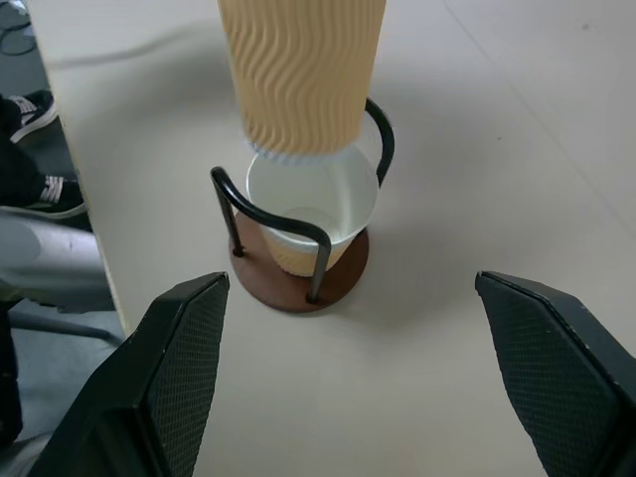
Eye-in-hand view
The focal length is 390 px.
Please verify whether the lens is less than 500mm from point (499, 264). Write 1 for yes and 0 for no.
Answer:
1
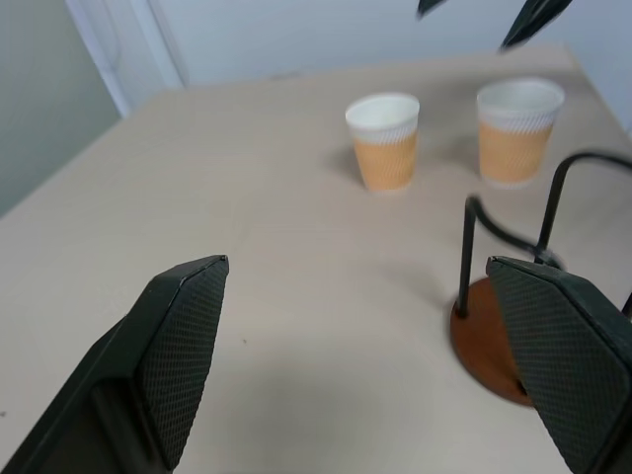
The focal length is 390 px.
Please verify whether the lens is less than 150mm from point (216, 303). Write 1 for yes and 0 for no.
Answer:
1
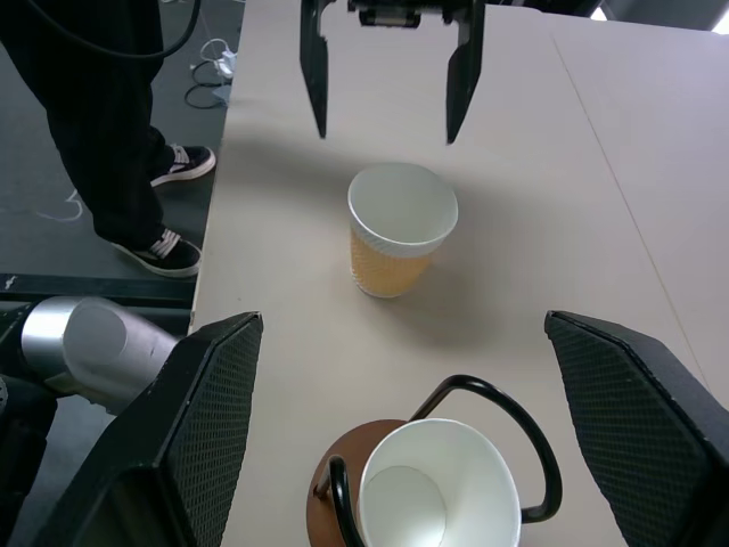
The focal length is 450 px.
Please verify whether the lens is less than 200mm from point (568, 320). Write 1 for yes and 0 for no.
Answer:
1
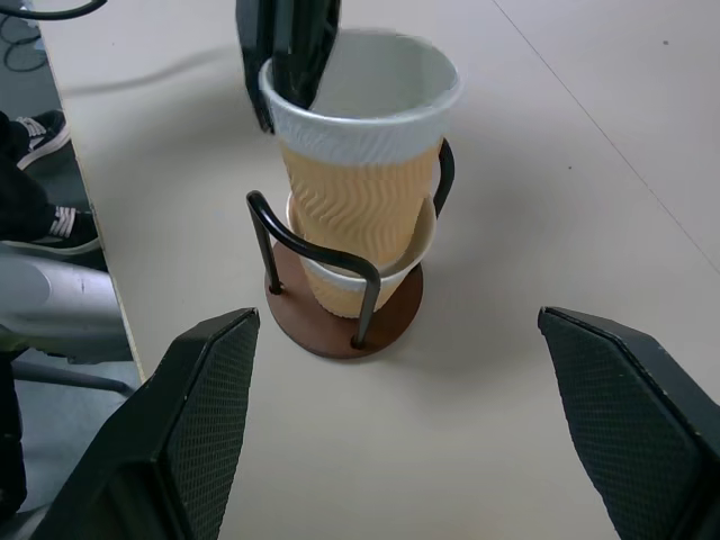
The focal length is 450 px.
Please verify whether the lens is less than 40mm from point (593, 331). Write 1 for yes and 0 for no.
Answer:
0
